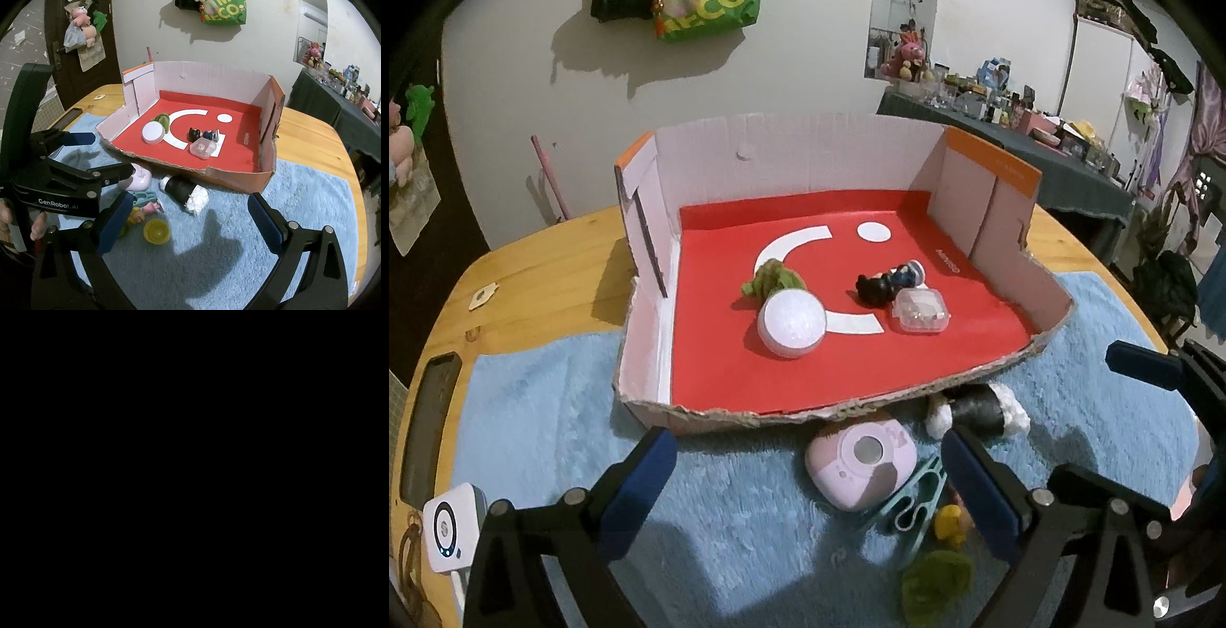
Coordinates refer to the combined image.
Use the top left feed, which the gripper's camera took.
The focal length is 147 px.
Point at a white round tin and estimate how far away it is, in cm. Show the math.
Pixel: (153, 132)
Endpoints: (147, 143), (158, 122)
Apparent span = sqrt((158 - 147)^2 + (143 - 122)^2) = 24 px
Physical span: about 4.0 cm
Depth = focal length * physical span / apparent span = 147 * 4.0 / 24 = 24.5 cm
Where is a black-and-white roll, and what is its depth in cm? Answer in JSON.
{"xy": [183, 193], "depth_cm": 16.8}
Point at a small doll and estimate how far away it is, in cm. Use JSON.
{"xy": [148, 210], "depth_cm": 15.8}
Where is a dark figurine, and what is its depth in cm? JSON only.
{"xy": [202, 135], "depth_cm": 25.4}
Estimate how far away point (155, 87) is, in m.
0.351
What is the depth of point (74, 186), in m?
0.080
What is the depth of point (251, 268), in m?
0.112
